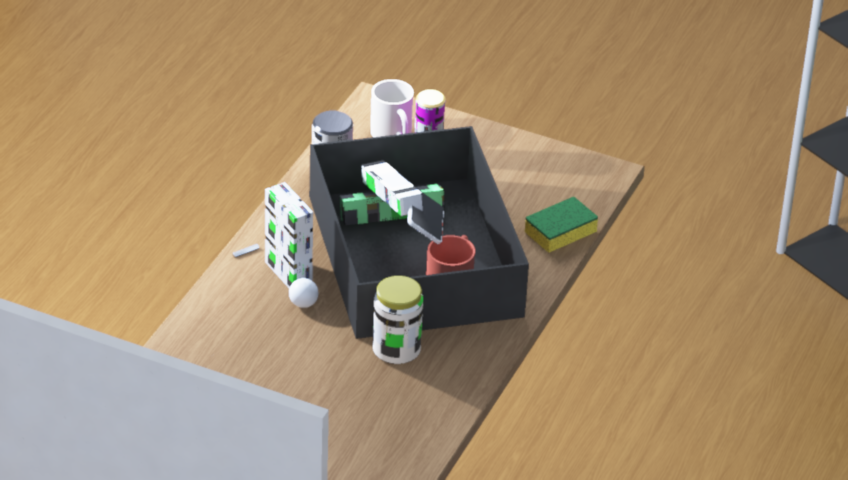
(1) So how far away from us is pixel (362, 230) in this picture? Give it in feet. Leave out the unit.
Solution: 16.5
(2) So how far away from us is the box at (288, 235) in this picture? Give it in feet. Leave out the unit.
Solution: 15.8
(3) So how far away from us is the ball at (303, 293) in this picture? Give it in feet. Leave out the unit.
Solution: 15.8
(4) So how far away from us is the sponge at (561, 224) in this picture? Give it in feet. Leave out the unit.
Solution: 16.4
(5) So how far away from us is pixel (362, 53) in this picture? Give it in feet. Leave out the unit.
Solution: 23.1
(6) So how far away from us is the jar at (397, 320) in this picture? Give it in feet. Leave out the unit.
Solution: 15.4
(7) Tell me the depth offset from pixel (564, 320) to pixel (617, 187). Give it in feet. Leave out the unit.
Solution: -3.7
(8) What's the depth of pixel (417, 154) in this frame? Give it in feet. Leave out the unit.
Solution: 16.7
